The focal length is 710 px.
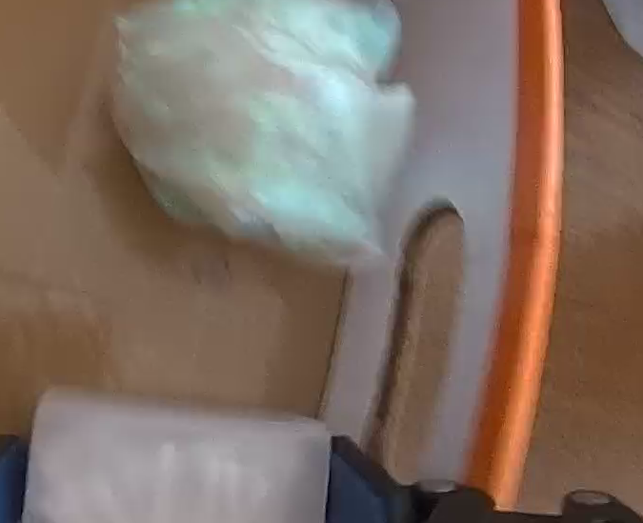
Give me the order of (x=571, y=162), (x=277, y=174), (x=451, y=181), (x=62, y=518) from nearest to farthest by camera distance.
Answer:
(x=62, y=518) → (x=277, y=174) → (x=451, y=181) → (x=571, y=162)

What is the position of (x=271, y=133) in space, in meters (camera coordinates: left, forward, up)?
(0.010, 0.139, 0.025)

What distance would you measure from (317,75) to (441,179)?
4.4 cm

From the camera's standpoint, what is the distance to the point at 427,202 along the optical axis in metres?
0.172

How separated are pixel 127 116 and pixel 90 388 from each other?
0.066 m

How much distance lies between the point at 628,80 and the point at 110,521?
0.832 feet

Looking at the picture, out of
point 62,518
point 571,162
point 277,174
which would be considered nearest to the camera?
point 62,518

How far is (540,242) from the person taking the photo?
139 mm

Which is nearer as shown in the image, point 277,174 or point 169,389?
point 277,174

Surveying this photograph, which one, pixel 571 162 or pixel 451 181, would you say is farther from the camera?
pixel 571 162

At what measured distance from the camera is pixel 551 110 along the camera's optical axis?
0.146 m

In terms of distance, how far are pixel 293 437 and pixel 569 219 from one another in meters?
0.154

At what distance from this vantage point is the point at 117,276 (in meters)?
0.170

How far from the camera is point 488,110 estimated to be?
0.529 ft

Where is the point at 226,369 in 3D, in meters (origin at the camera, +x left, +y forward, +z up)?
(0.024, 0.178, -0.027)

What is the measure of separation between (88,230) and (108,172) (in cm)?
1.6

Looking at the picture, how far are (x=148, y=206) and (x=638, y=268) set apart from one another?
185 millimetres

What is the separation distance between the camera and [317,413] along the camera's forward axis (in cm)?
18.8

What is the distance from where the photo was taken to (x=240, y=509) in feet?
0.397

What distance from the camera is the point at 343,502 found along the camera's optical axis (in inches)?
4.66

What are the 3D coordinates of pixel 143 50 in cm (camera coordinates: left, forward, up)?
(3.7, 14.5, 4.6)

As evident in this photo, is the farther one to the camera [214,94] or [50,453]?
[214,94]

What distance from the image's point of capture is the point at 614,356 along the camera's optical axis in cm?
24.4
